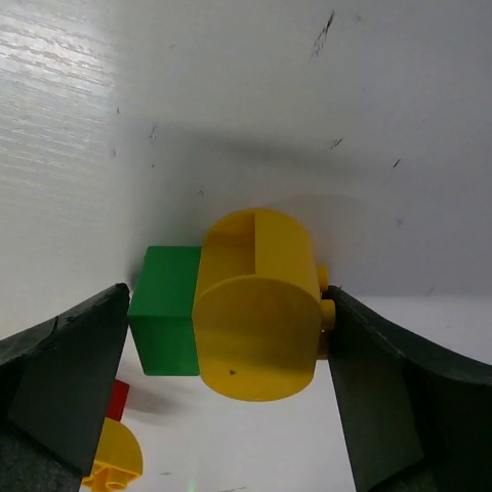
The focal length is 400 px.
Estimate where the yellow half-disc is relative to the camera in 3D, returning x, y, z in centimeters with axes x right, y down, z forward. Answer: 0.6, 1.9, 11.1
